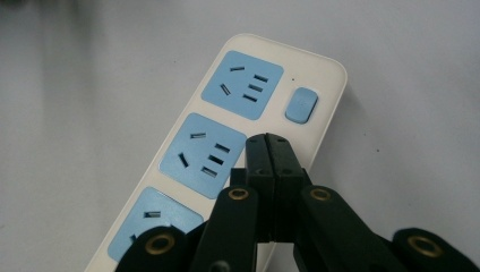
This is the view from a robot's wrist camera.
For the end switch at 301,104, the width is 1.1 cm.
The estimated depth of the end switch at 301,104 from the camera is 11.8 cm.
